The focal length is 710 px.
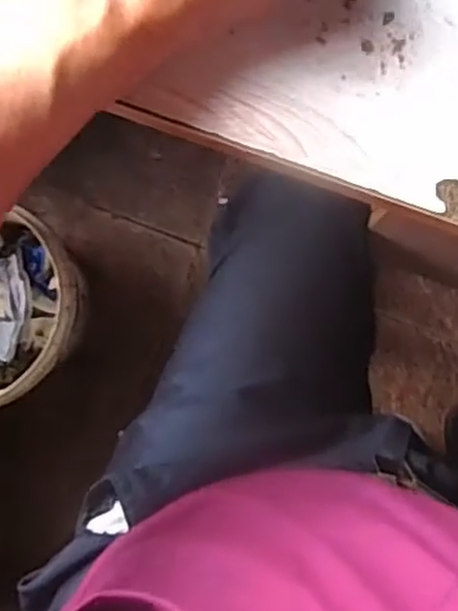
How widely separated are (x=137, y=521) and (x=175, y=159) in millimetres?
740

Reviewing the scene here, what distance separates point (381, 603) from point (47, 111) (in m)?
0.273

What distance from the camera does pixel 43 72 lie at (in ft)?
1.052

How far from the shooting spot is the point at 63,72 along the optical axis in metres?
0.318

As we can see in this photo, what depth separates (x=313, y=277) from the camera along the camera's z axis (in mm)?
583

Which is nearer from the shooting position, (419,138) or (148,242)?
(419,138)

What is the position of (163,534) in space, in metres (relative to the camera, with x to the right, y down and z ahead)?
(-0.038, 0.134, 0.449)

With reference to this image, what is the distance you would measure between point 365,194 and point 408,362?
0.797 metres

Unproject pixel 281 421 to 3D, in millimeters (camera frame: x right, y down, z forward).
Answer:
(40, 84, 541)

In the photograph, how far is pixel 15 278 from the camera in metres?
1.033

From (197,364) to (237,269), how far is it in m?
0.089

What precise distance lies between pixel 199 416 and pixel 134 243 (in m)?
0.646

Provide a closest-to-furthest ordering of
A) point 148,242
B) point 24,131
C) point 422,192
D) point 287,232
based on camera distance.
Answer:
point 24,131 → point 422,192 → point 287,232 → point 148,242

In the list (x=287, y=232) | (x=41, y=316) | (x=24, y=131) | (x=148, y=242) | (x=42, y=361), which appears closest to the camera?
(x=24, y=131)

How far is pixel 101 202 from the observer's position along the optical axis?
1148 millimetres

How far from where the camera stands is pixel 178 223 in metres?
1.137

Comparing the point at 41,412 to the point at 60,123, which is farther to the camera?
the point at 41,412

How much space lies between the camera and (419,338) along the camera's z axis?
112.0 cm

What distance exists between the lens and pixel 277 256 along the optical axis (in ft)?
1.948

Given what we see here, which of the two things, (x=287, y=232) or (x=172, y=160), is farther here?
(x=172, y=160)

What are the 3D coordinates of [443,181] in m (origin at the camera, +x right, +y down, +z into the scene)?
(0.115, -0.067, 0.366)

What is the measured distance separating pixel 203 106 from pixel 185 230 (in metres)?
0.768

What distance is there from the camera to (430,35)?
0.369 m
